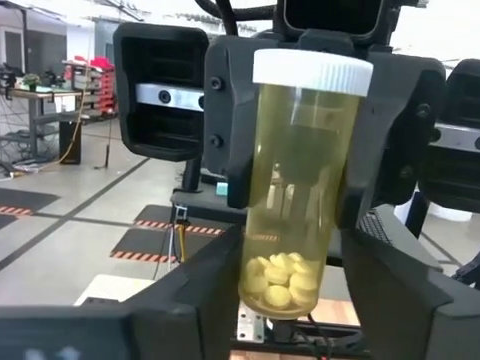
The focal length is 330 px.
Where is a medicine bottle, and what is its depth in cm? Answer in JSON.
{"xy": [314, 83], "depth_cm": 7.6}
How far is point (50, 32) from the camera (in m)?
4.624
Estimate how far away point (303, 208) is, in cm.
8.5
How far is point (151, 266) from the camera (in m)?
2.238
